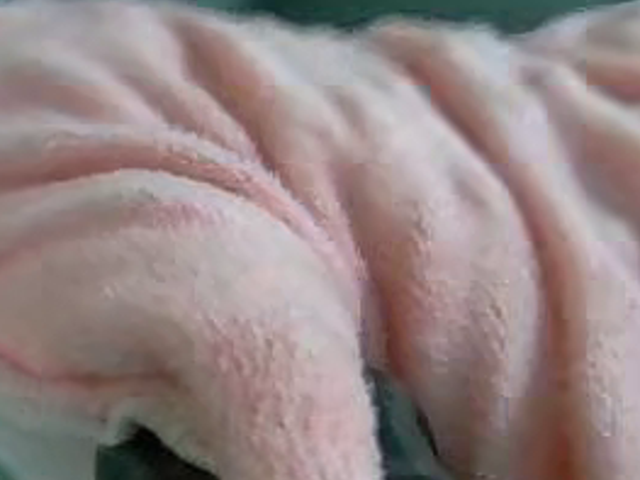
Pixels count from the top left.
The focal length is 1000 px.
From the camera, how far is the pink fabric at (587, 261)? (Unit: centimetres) I'd estimate 12 centimetres.
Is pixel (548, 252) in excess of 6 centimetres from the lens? yes
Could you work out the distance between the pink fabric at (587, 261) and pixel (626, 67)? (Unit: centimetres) Just about 5 centimetres.
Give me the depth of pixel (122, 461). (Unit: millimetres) Around 76 millimetres.
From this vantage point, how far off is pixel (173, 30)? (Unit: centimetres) It's 14 centimetres away.
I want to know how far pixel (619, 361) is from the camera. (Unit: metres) 0.11 metres or so.
